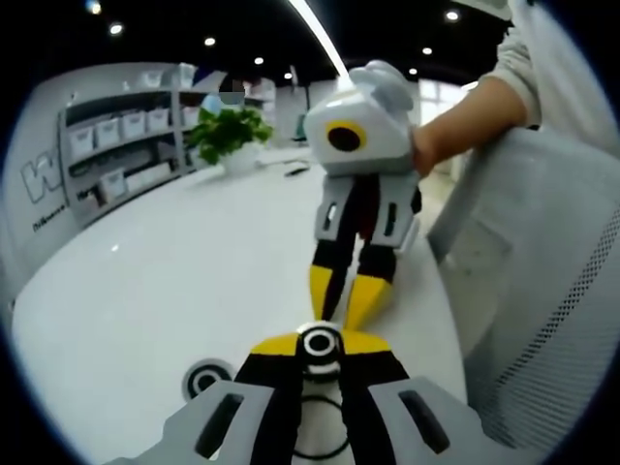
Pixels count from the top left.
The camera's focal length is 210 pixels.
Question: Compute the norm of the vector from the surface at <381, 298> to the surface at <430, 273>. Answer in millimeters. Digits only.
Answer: 106

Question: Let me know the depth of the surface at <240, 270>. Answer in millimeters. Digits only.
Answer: 223

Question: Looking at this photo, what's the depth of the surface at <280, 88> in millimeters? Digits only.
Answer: 4301

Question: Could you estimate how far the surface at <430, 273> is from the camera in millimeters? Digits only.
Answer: 197

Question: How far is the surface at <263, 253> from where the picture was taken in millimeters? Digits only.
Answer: 253

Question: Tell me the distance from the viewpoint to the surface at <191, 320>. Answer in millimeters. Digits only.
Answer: 157

